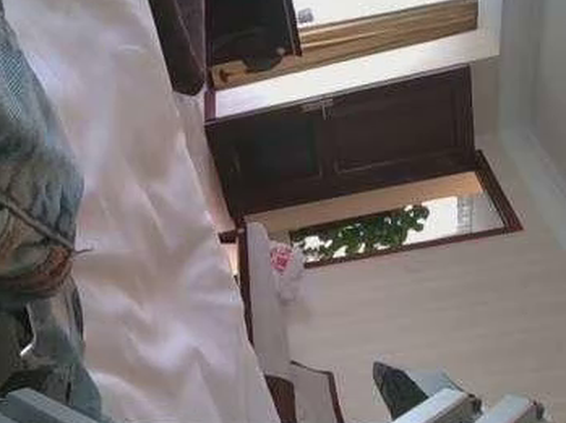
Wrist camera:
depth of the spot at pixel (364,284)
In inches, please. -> Around 178.6 inches.
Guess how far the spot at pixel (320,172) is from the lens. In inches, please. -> The camera is 207.4 inches from the spot at pixel (320,172).
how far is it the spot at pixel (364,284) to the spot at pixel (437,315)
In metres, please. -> That's roughly 0.538 metres.
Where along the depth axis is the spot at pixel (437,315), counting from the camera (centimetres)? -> 425.6 centimetres.
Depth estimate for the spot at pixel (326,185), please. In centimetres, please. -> Estimated at 524.6 centimetres.
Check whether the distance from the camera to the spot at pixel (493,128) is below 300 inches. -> yes
